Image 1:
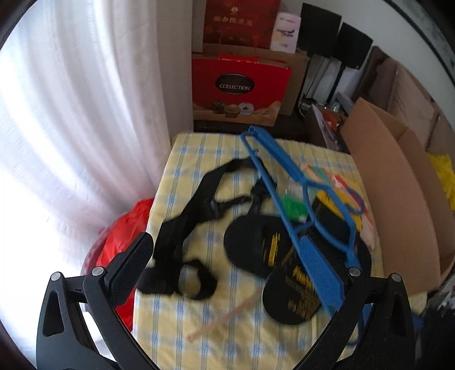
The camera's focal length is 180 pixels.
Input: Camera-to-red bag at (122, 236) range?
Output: 0.288 m
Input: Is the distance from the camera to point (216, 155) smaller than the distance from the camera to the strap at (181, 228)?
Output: No
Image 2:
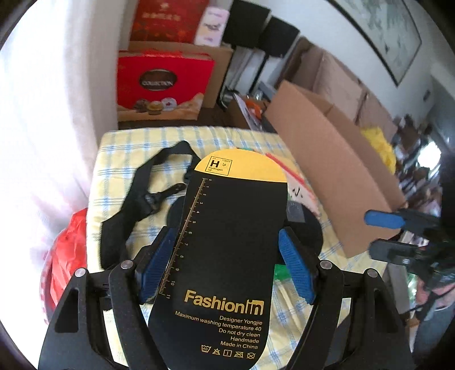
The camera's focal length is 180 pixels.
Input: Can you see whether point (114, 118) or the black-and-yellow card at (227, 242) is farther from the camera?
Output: Point (114, 118)
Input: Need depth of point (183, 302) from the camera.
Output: 0.084 m
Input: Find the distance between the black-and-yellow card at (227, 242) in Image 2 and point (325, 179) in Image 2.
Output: 0.257 m
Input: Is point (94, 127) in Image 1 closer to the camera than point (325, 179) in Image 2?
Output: Yes
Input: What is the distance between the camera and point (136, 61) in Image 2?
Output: 0.347 m
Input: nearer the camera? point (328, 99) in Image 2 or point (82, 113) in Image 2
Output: Point (82, 113) in Image 2
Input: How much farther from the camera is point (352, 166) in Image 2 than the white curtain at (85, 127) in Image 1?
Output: 0.054 m
